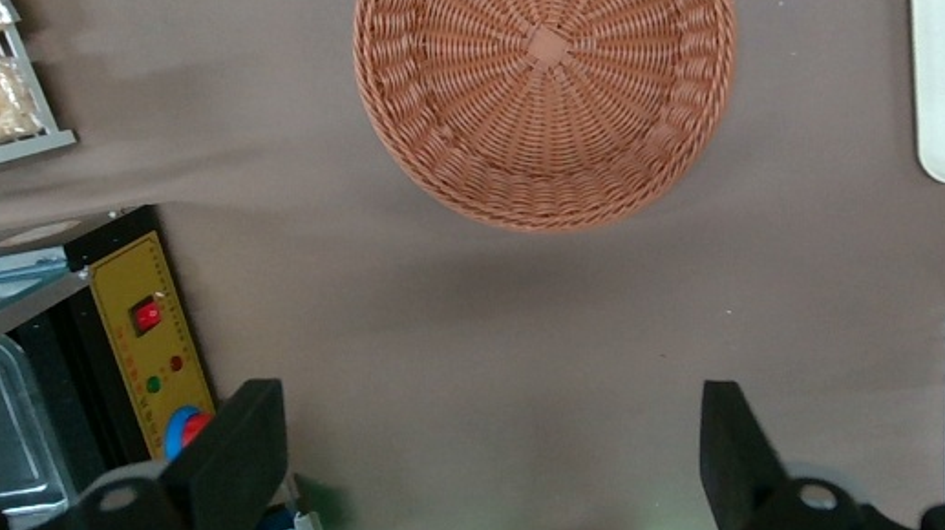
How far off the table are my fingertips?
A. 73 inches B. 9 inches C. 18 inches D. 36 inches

C

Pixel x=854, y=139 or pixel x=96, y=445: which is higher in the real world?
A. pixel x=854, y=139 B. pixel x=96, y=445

B

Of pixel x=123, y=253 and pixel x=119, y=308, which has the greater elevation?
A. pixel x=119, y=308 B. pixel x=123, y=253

A

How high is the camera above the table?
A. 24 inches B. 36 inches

A

